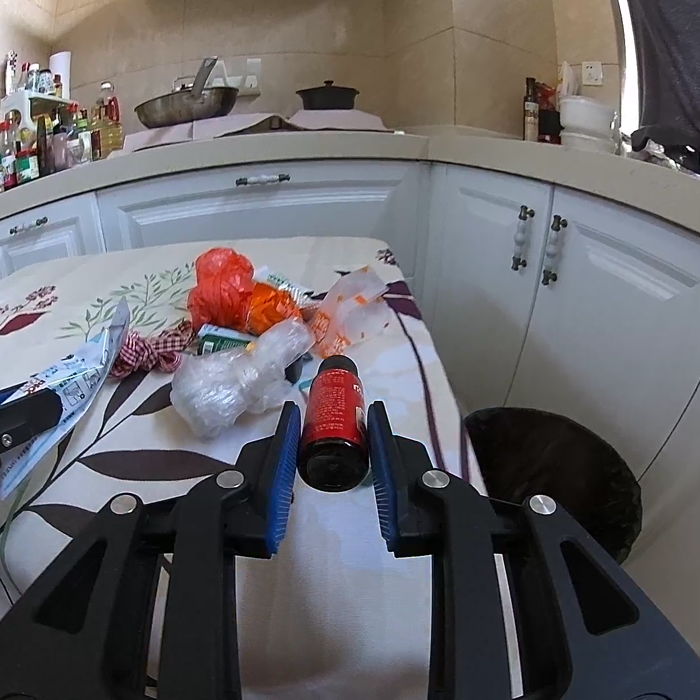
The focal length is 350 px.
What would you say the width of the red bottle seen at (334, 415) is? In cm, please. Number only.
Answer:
2
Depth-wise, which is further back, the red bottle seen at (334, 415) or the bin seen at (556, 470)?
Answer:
bin
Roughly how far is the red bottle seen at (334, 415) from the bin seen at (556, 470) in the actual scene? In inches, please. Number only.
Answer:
18
